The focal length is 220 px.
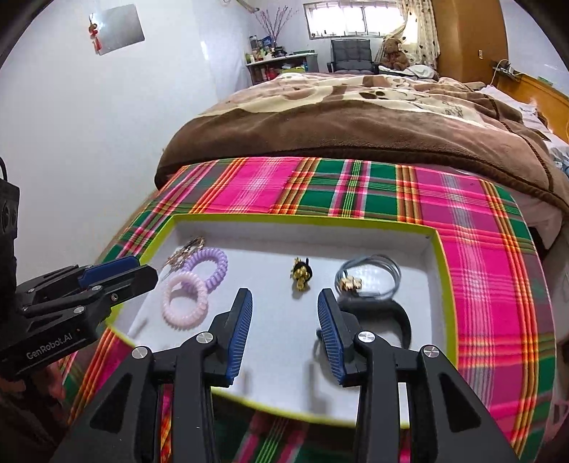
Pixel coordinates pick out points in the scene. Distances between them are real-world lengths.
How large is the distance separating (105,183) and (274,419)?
1471mm

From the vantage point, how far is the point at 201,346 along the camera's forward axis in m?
0.070

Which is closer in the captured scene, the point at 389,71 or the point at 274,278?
the point at 274,278

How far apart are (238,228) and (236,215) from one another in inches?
0.54

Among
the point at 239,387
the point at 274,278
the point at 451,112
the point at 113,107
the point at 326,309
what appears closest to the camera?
the point at 326,309

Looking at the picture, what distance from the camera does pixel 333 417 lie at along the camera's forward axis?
0.343 feet

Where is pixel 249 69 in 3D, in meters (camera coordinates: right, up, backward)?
(-0.408, 1.939, -2.110)

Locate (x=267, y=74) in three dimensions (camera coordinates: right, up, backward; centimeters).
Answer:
(-20.4, 186.8, -216.6)

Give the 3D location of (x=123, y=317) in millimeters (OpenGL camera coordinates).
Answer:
(-164, -85, -170)

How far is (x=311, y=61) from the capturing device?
2016 millimetres

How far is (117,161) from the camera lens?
3.460 feet

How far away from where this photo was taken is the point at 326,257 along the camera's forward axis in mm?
197

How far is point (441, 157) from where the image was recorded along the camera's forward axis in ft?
1.498

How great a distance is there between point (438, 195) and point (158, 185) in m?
0.986

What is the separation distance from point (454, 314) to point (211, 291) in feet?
0.662

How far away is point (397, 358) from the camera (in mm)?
67

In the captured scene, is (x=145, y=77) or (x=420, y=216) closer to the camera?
(x=420, y=216)

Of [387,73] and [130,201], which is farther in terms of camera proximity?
[387,73]

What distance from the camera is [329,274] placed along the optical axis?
0.608ft

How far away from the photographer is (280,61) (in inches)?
80.98

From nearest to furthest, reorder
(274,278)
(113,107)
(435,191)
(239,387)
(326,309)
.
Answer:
(326,309), (239,387), (274,278), (435,191), (113,107)

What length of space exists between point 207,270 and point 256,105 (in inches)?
29.61

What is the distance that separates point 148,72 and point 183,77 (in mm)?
363
